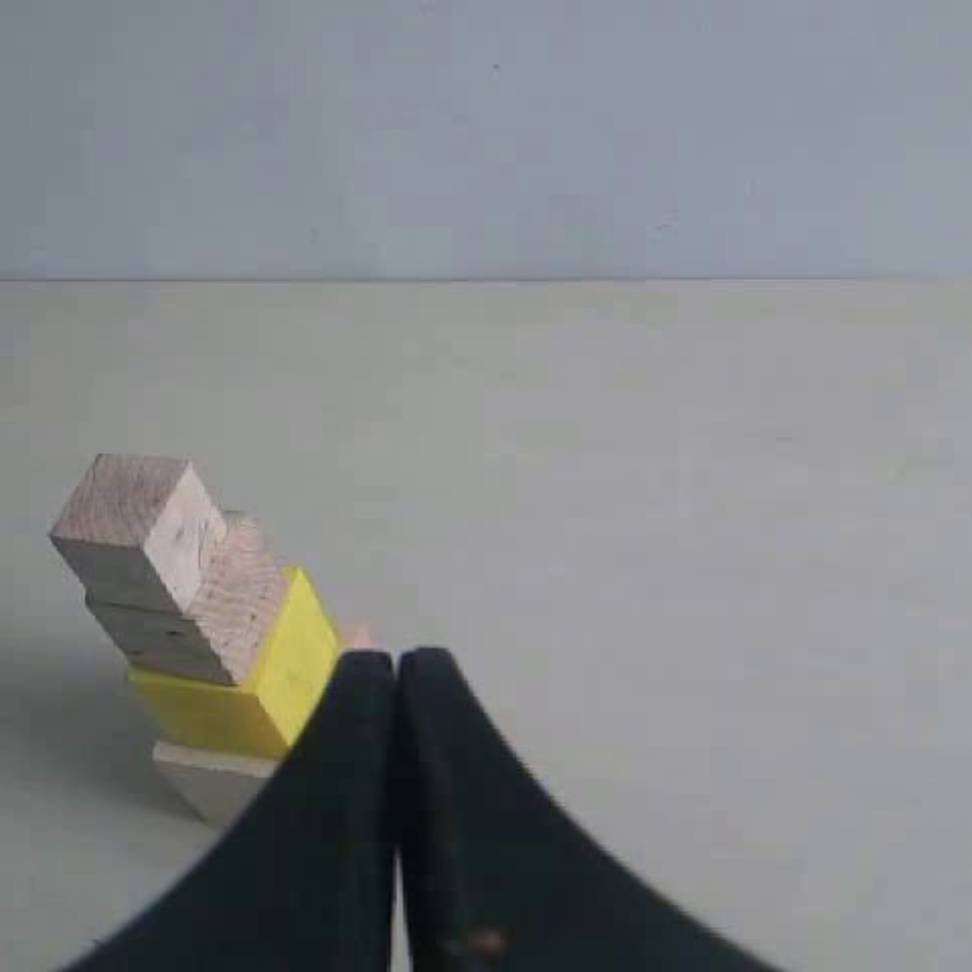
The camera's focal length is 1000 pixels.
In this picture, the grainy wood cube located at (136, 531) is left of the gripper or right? Left
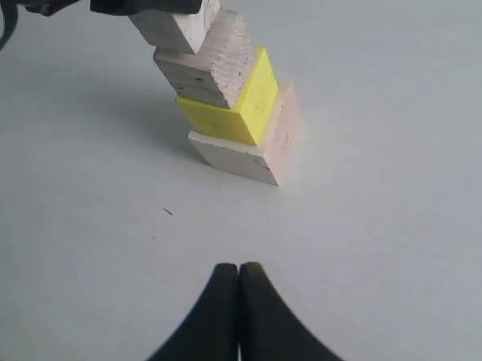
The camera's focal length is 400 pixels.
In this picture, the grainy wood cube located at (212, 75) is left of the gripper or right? Left
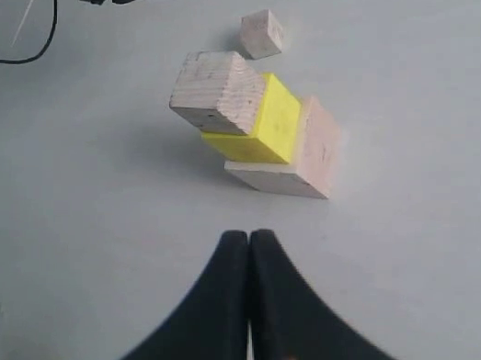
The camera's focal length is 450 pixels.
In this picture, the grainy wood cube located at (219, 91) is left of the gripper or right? Left
